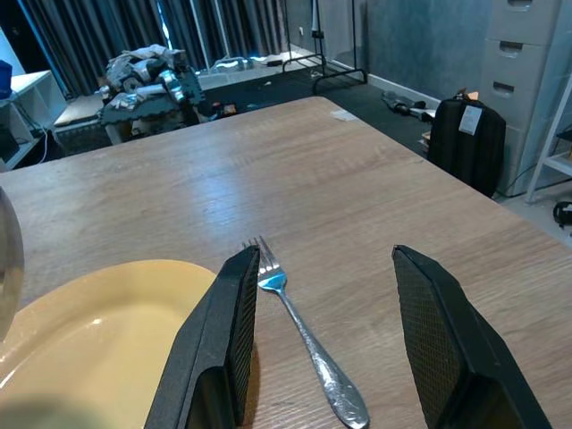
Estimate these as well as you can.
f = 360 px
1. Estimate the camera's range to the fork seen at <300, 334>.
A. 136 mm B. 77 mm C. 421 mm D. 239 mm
D
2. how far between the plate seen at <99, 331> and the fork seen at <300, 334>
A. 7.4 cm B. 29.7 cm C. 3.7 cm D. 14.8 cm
D
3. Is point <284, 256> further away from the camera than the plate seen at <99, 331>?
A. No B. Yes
B
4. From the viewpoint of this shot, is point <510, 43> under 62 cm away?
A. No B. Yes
A
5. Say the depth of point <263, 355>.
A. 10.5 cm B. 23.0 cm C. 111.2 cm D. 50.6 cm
B
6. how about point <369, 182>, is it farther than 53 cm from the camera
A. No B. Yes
A
